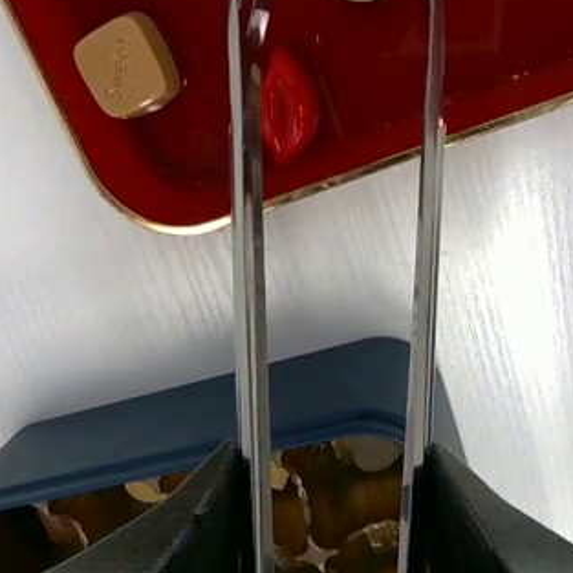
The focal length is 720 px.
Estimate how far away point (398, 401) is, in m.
0.216
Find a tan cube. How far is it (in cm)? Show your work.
Position in the image: (125, 64)
Opposite edges: (89, 87), (167, 48)
Apparent span = √((167 - 89)² + (87 - 48)²) = 87 px
Real span ≈ 2.6 cm
Depth = focal length · real span / apparent span = 720 · 2.6 / 87 = 21.5 cm
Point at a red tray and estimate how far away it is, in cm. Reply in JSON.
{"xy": [553, 21], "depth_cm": 20.0}
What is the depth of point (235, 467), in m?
0.126
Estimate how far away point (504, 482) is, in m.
0.275
